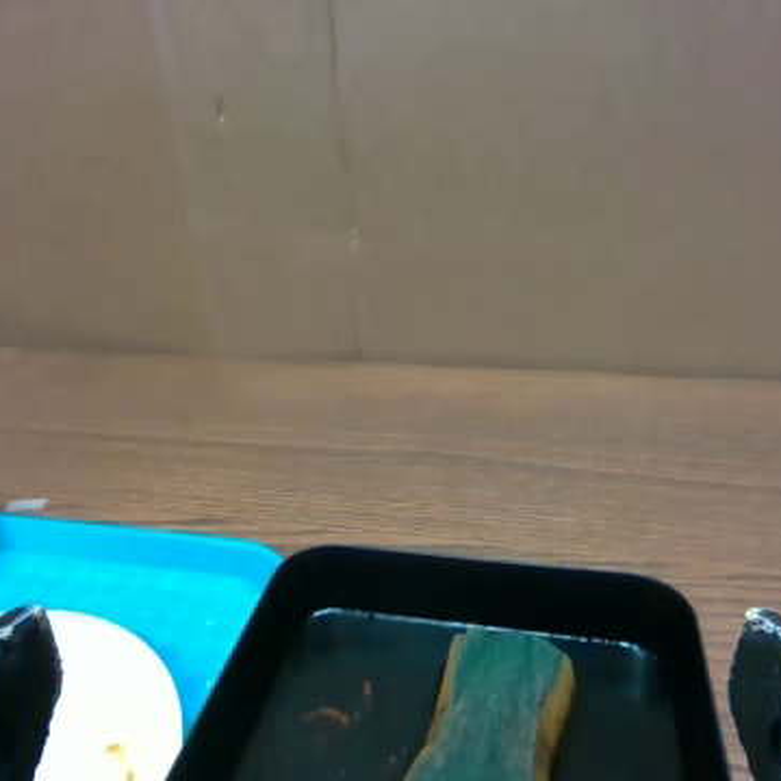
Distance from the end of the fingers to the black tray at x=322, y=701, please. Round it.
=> about 24 centimeters
